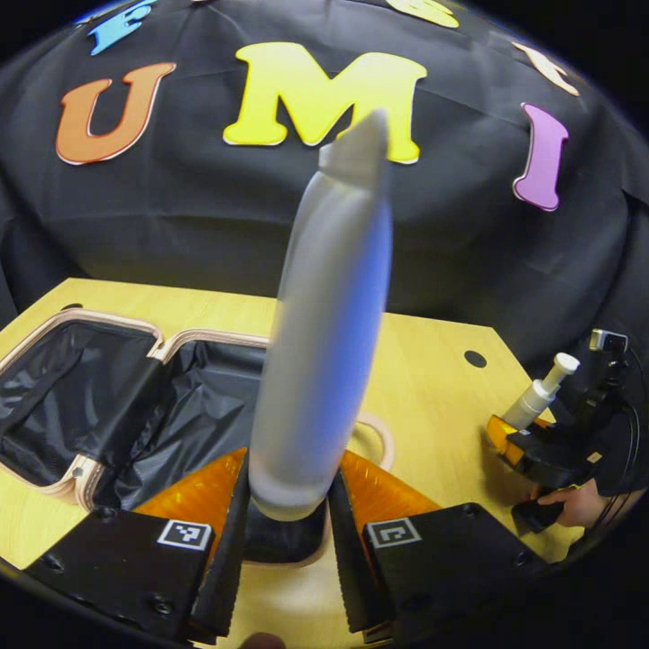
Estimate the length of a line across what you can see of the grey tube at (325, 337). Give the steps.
True span ≈ 3.2 cm
Edges: (273, 326), (376, 348)
Apparent span = √((376 - 273)² + (348 - 326)²) = 105 px
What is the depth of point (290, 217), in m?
0.494
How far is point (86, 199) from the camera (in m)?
0.456
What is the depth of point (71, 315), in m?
0.368
